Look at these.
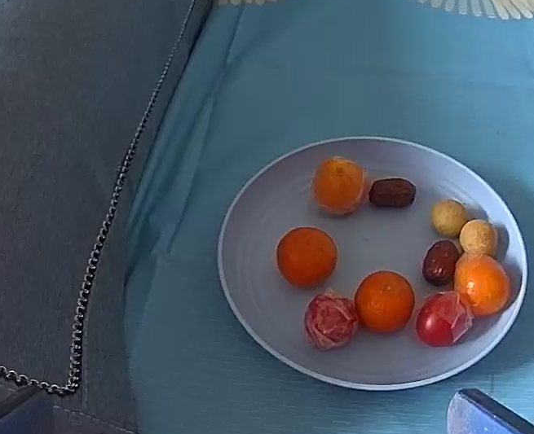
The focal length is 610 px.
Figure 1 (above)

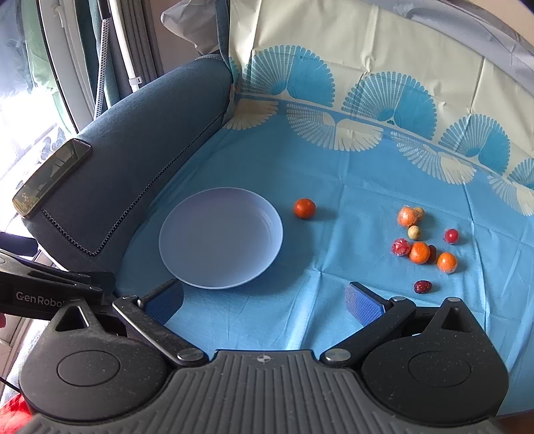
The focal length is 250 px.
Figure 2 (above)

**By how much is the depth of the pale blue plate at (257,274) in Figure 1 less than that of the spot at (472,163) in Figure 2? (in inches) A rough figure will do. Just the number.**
6

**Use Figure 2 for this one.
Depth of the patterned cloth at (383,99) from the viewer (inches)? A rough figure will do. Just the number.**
22

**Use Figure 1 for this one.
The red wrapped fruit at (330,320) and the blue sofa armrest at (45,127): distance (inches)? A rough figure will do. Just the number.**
8

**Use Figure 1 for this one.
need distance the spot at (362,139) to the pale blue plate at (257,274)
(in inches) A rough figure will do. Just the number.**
5

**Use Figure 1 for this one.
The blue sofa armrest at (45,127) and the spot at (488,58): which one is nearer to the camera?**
blue sofa armrest at (45,127)

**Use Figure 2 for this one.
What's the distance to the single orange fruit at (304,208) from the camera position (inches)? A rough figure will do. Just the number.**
17

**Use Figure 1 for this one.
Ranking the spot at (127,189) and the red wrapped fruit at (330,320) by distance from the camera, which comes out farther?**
spot at (127,189)

